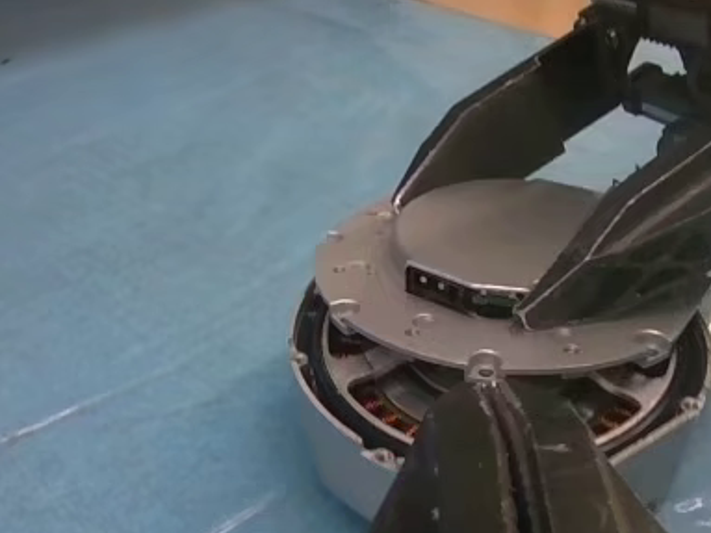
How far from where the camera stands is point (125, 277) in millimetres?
238

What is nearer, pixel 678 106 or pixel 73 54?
pixel 678 106

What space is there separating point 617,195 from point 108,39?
0.375m

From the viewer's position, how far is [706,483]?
6.24 inches

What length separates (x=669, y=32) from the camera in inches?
6.36

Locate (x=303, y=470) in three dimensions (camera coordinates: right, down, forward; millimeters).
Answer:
(-12, 48, 168)

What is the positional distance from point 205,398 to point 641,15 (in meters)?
0.141

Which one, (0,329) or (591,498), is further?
(0,329)

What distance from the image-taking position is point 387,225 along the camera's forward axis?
17.6 centimetres

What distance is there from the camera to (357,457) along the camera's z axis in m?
0.139

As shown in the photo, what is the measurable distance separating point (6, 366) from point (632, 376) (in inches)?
6.49

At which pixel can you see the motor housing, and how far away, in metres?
[366, 446], 0.139 metres

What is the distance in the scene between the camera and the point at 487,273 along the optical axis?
0.145 meters

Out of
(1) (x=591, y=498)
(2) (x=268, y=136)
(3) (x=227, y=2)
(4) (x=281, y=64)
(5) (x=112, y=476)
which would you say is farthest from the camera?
(3) (x=227, y=2)

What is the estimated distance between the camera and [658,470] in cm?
14.2

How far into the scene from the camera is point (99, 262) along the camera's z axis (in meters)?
0.246

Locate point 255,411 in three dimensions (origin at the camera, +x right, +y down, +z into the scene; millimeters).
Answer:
(-25, 37, 185)

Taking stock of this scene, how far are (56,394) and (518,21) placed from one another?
14.00 inches
